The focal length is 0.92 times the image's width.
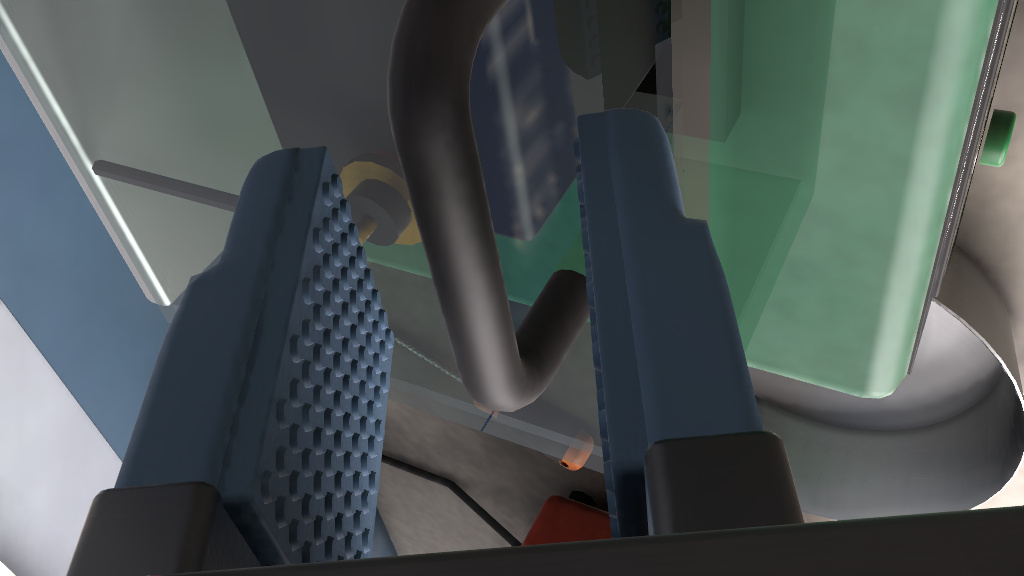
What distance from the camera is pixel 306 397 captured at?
0.330ft

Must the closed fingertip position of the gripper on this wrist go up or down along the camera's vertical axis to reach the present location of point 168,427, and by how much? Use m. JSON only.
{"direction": "down", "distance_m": 0.020}

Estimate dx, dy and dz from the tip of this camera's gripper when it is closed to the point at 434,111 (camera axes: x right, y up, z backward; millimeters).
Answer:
(-4, 14, 20)

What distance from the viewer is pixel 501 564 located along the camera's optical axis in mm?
67

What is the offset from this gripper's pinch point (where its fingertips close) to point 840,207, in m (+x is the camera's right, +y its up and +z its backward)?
(0.101, 0.017, -0.144)

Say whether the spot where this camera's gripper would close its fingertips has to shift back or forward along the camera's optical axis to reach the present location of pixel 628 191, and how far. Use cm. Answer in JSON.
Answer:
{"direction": "back", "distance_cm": 2.8}

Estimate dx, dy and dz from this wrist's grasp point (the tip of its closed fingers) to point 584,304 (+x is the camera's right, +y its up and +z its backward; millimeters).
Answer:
(18, -10, -39)

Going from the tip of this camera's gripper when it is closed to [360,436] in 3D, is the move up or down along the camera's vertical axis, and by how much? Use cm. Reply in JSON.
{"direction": "down", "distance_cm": 2.5}

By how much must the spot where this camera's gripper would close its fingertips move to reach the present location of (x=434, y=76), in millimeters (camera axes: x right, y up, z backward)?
(-4, 18, 21)

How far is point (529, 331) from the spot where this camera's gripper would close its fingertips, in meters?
0.036

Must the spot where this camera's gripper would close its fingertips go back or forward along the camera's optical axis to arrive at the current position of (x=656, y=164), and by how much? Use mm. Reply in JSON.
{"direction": "back", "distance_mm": 24}

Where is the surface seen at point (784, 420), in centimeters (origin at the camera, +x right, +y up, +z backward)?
(17.7, -8.6, -61.5)

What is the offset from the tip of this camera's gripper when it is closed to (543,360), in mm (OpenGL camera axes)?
(10, -19, -29)

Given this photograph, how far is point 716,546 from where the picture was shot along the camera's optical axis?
2.58 inches

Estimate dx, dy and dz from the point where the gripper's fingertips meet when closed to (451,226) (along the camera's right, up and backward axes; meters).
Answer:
(-0.003, 0.001, 0.008)

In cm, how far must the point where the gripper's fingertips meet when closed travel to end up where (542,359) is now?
3.6

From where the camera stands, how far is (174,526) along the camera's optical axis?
0.079 metres

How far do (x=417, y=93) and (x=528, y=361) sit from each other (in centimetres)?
6.0
